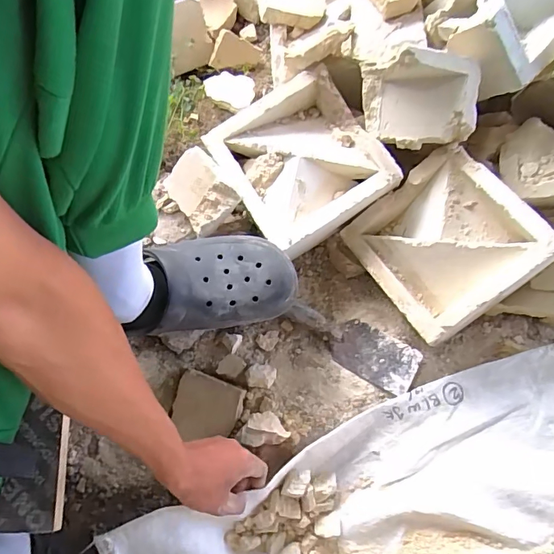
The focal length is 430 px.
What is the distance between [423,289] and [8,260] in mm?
502

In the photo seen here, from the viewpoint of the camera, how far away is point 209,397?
571mm

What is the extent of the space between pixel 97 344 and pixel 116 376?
0.034m

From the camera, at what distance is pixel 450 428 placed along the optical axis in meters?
0.581

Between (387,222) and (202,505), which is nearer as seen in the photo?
(202,505)

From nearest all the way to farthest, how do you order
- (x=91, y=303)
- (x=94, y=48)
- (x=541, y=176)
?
1. (x=94, y=48)
2. (x=91, y=303)
3. (x=541, y=176)

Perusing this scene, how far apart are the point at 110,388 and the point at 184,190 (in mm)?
326

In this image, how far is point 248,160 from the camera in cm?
61.1

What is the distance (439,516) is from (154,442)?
37.8 centimetres

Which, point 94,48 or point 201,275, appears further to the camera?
point 201,275

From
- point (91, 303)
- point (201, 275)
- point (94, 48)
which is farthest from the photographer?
point (201, 275)

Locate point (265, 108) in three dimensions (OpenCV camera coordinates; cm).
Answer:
(-1.6, -23.2, 59.7)

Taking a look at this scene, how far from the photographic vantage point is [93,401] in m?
0.329

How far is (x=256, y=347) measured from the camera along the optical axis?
601 millimetres

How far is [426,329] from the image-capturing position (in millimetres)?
548

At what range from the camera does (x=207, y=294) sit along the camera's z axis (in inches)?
19.48

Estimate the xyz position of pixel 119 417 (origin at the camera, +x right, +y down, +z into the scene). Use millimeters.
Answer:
(-127, 113, 348)

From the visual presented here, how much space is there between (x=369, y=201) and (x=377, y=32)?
0.806 feet

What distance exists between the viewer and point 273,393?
589 mm

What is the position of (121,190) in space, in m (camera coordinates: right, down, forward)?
(-0.112, -0.062, 0.311)

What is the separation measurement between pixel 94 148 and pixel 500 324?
1.938 ft

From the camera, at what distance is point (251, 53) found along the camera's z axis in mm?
733

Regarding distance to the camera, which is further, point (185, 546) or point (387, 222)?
point (387, 222)
